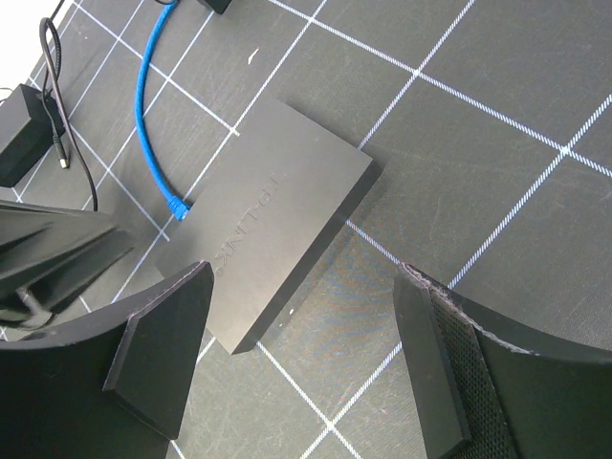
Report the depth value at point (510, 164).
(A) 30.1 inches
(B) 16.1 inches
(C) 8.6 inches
C
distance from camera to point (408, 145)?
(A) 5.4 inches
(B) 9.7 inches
B
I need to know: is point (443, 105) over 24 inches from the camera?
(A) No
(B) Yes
A
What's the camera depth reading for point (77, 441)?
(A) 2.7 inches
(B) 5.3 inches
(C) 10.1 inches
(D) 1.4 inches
A
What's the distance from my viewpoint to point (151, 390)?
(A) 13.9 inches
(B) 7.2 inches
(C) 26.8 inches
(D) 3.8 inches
D
